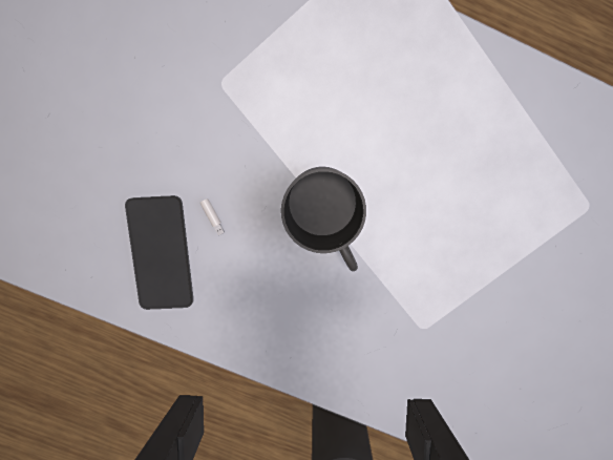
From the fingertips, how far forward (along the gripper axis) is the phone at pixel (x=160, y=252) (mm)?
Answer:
364 millimetres
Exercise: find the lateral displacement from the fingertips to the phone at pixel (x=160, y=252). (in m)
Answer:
0.18 metres to the left
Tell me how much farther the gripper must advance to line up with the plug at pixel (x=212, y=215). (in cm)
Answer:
36 centimetres
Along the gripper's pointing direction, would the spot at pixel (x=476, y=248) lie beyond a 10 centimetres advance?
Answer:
yes
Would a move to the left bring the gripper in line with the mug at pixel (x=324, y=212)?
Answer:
no
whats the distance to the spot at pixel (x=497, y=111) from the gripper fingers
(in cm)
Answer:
44 centimetres
